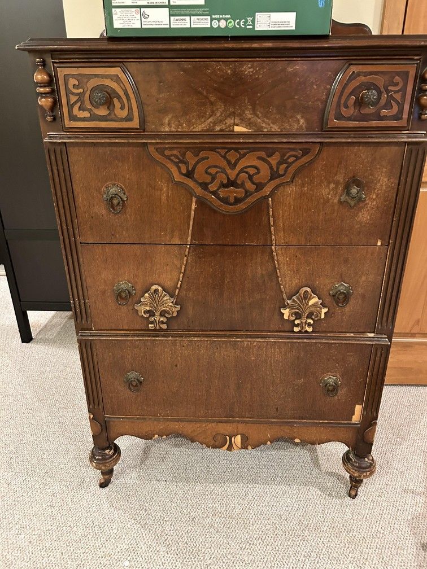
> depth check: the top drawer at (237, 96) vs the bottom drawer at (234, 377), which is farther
The bottom drawer lies farther out.
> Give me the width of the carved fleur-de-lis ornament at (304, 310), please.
11cm or so.
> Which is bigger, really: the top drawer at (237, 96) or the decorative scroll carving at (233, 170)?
the top drawer
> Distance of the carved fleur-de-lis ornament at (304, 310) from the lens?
Roughly 156cm from the viewpoint.
